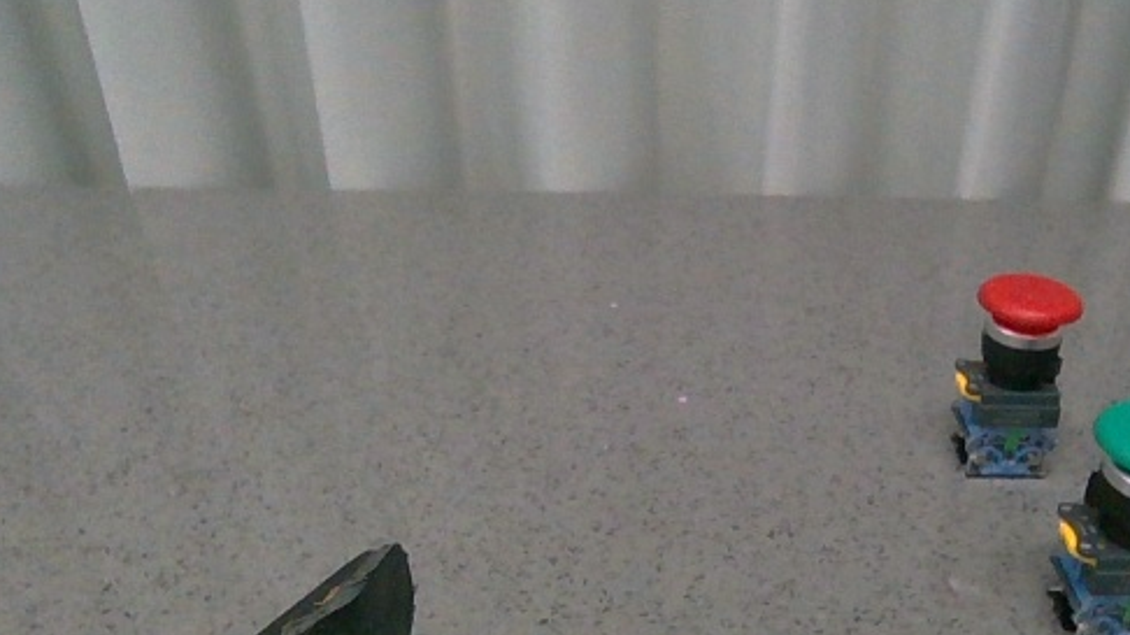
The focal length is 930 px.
I'm curious how wide the red-capped button at [1024, 301] is.
Answer: About 4 cm
Depth reading at the red-capped button at [1024, 301]?
Answer: About 34 cm
